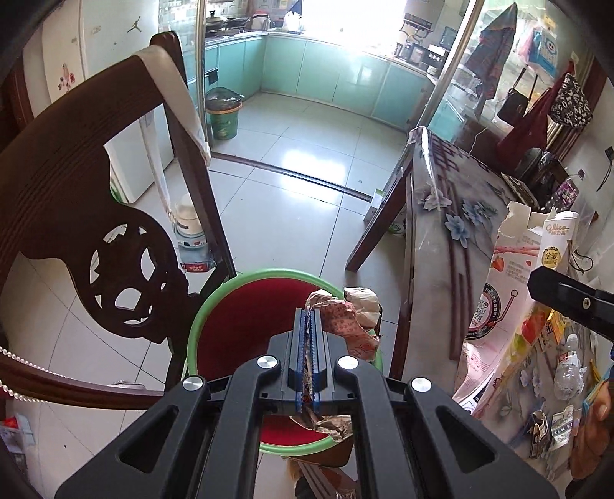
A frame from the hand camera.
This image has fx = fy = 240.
depth at the crumpled wrapper at (337, 322) (m) ... 0.12
viewer distance to the green-rimmed red bin at (226, 326) (m) ... 0.33
camera depth of the spot at (436, 335) (m) ... 0.23
depth to the spot at (232, 206) (m) ... 1.22
